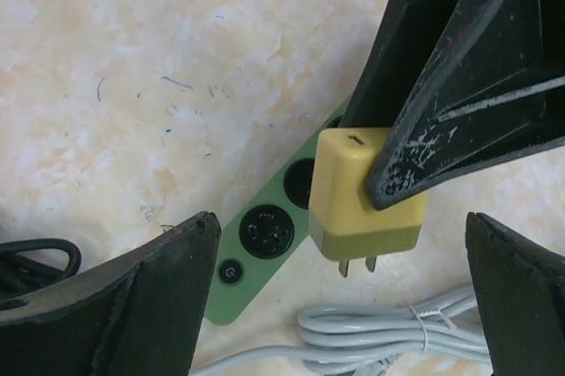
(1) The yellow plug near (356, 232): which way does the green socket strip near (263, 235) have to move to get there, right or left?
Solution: right
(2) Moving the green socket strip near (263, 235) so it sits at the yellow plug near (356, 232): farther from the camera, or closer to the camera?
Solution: closer
